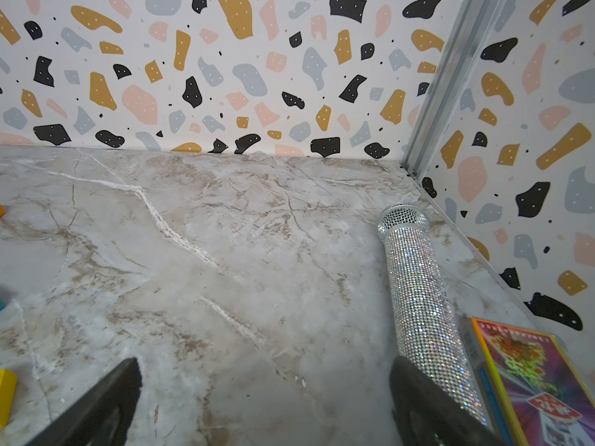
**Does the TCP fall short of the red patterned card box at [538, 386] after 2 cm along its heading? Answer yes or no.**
Yes

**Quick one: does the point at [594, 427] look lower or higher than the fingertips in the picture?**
The point at [594, 427] is lower in the picture.

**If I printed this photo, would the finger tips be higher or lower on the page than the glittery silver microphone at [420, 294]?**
In the photo, the finger tips appear lower than the glittery silver microphone at [420, 294].

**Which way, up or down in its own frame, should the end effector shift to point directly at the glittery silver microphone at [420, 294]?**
Move down.

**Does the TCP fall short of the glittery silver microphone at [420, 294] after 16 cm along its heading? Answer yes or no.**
No

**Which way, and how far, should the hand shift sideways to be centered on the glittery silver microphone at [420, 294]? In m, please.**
Best guess: 0.119 m right.

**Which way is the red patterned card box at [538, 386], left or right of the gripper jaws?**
Hmm, right.

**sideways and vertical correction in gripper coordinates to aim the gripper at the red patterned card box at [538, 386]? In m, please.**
Shift 0.176 m right and 0.073 m down.

